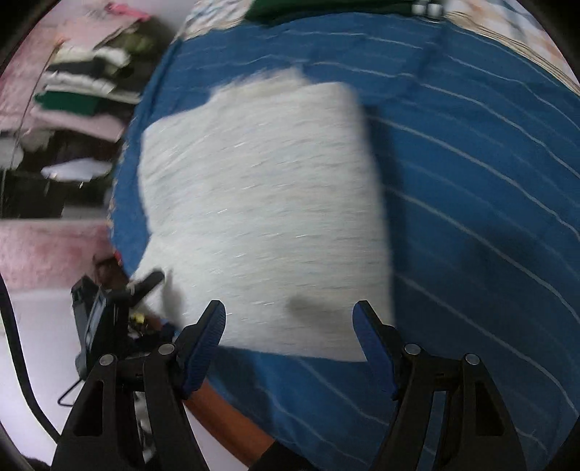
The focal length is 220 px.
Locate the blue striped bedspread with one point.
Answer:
(471,180)

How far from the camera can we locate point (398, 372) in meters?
0.065

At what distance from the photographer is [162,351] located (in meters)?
0.071

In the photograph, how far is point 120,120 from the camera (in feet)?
3.644

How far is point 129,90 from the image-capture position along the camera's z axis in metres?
1.005

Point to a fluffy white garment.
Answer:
(261,202)

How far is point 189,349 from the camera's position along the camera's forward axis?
7.5cm

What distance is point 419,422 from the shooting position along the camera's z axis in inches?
1.57

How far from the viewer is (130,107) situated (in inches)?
43.58

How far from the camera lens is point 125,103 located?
1054 millimetres
